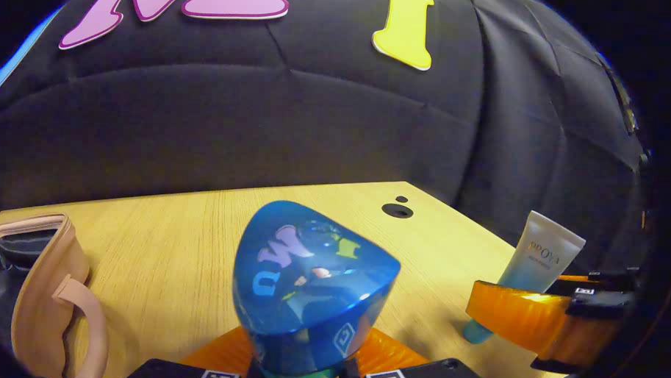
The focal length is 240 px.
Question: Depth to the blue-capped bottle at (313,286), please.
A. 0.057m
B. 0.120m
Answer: A

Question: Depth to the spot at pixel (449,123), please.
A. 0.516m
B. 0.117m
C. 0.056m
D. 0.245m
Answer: A

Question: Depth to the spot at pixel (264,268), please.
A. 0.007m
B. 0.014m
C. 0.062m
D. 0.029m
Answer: C

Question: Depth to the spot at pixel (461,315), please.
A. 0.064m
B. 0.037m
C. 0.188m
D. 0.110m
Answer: C

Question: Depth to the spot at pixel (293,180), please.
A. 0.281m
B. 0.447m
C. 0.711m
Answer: B

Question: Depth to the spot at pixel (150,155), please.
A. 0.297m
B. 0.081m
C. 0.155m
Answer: A

